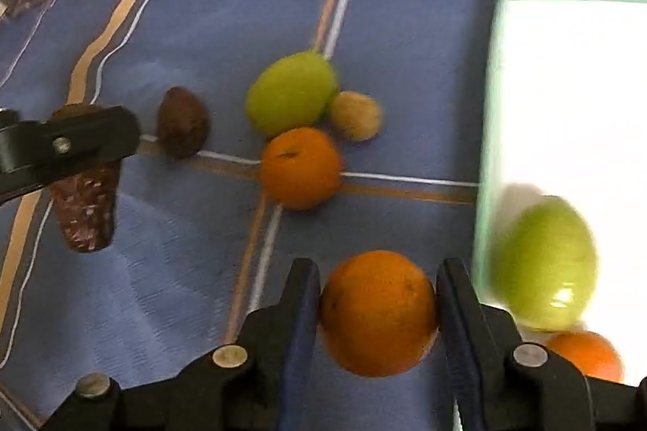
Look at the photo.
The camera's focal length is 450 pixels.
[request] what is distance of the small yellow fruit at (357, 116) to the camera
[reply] 21.7 cm
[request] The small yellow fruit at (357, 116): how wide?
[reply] 2.6 cm
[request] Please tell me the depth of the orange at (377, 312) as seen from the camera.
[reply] 10.1 cm
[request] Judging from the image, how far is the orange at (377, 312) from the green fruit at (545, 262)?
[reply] 7.1 cm
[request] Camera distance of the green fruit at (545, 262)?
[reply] 14.3 cm
